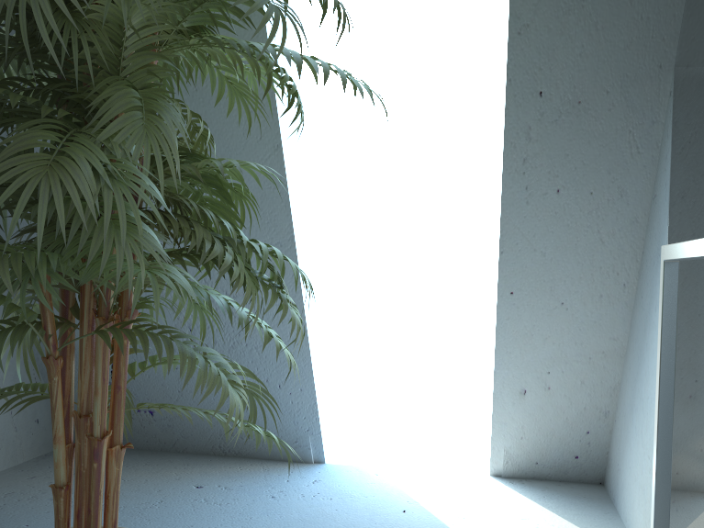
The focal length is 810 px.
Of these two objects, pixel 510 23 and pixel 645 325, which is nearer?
pixel 510 23

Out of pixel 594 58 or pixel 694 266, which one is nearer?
pixel 694 266

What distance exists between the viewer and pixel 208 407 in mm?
3232

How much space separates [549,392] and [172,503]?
4.45ft

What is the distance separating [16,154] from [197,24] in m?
0.42

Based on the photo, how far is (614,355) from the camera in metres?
2.75

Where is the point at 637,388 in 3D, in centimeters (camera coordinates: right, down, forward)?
(88, 39, 248)

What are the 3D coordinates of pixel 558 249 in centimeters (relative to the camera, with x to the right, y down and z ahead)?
(65, -5, 254)

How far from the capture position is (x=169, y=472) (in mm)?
3098

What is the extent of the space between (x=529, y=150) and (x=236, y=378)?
1.27 m

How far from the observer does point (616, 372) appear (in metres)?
2.79

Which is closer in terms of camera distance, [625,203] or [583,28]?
[583,28]

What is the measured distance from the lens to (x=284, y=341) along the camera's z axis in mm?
2956

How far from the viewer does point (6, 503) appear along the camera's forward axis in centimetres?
264

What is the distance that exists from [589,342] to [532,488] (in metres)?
0.67

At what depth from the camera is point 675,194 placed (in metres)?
2.06

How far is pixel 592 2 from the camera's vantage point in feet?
6.83

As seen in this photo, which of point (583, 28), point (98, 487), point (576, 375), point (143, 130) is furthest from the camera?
point (576, 375)

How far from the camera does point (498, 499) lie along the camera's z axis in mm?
2873

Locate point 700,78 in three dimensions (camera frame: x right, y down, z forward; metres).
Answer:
(0.80, -0.42, 1.84)

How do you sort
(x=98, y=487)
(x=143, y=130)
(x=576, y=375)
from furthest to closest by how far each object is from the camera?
1. (x=576, y=375)
2. (x=98, y=487)
3. (x=143, y=130)

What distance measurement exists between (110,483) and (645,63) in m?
1.67

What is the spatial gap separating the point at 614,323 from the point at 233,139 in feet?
4.49
